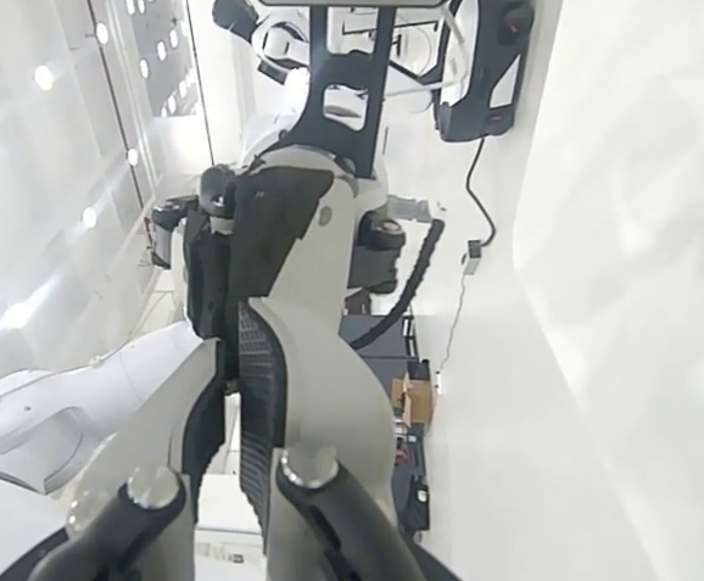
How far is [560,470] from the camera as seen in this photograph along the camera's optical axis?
7.618ft

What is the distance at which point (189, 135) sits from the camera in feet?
22.651

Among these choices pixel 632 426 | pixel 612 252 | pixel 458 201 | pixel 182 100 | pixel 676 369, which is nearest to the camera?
pixel 676 369

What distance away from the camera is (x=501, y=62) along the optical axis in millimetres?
2828

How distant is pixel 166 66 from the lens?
6592 millimetres

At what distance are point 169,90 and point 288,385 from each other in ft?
24.394

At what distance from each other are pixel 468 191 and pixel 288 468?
372.2 cm

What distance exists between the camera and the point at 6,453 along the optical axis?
505 mm

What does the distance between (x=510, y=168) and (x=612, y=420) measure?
272.0 centimetres

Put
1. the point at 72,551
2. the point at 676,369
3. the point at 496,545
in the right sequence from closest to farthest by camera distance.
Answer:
1. the point at 72,551
2. the point at 676,369
3. the point at 496,545

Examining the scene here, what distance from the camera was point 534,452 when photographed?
2585 mm

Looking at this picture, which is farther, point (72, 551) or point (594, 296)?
point (594, 296)

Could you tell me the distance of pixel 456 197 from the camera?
12.912ft

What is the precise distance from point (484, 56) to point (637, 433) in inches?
106.67

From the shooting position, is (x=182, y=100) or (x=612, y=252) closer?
(x=612, y=252)

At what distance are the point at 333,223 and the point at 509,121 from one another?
2966 mm

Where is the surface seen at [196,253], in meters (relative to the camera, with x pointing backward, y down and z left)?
(-0.167, -0.011, 0.050)

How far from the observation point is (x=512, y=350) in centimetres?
295.9

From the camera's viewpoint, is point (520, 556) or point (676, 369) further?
point (520, 556)

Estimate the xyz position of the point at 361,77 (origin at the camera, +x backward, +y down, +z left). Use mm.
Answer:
(-248, -90, 0)

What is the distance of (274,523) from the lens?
0.278 feet

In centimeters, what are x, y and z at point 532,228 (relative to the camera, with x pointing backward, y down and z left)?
(-58.5, -5.6, -16.4)

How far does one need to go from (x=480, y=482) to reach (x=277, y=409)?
11.411 ft
